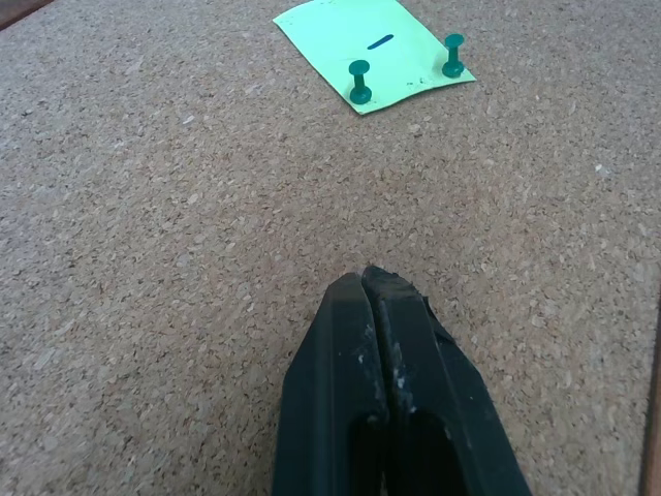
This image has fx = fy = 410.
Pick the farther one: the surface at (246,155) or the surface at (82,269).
The surface at (246,155).
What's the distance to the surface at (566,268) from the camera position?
10.8 centimetres.
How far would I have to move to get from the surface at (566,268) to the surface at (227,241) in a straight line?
9.2 centimetres.
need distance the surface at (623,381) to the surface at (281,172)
10.5 centimetres.
